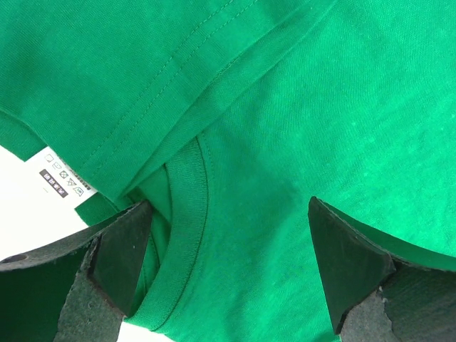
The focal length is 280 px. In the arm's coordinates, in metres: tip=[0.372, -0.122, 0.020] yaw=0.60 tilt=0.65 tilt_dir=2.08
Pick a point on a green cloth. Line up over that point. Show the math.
Green cloth: at (225, 112)
Going straight down, the gripper lands at: (228, 203)
Offset right in the image: about 0.000 m
Offset up in the image: about 0.050 m
Image right, in the arm's axes = (cos(yaw), sin(yaw)) = (cos(0.60), sin(0.60)) = (0.825, 0.565)
Image up, in the arm's axes = (-sin(yaw), cos(yaw)) = (-0.565, 0.825)
Move = offset right * image right + offset up * image up = 0.000 * (0.825, 0.565) + 0.050 * (-0.565, 0.825) = (-0.028, 0.041) m
Goal = tip + move = (0.372, -0.122) + (-0.028, 0.041) = (0.344, -0.081) m
Length of the move = sqrt((-0.028)^2 + 0.041^2) = 0.050 m
Lined up before moving (within 0.02 m)? 0.050 >= 0.02, so no
